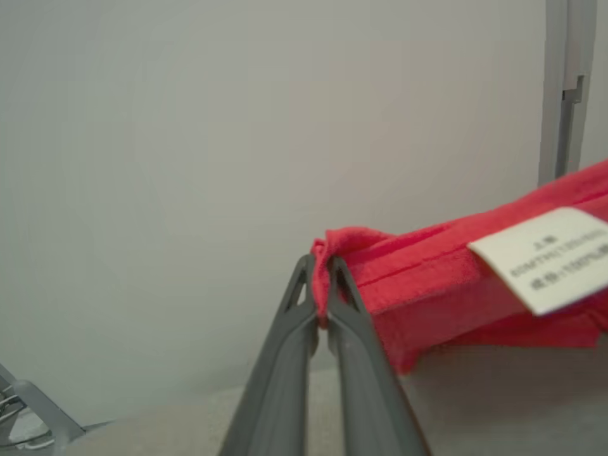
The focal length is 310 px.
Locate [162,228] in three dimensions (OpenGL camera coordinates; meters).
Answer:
(-0.198, -0.001, -0.452)

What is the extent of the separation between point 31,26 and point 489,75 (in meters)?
0.512

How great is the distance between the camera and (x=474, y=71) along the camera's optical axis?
36.0 cm

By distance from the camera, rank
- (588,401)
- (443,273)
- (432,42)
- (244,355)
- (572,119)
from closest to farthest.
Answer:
1. (443,273)
2. (588,401)
3. (432,42)
4. (572,119)
5. (244,355)

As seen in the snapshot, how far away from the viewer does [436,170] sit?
0.412 meters

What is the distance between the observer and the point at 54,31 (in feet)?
1.118

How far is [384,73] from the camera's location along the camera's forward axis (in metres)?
0.364

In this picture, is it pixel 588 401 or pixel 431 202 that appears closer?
pixel 588 401

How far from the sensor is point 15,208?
0.438m

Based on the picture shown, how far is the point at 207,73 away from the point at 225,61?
0.081 ft

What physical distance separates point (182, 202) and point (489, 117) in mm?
419

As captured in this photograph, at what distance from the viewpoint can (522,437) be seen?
16.9 cm

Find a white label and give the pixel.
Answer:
(564,259)

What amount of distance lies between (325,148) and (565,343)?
1.047 feet

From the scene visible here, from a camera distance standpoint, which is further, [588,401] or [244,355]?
[244,355]

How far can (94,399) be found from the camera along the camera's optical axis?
2.055 ft

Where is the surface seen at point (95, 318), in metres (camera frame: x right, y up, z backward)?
(-0.346, -0.151, -0.528)

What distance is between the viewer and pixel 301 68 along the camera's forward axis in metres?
0.362
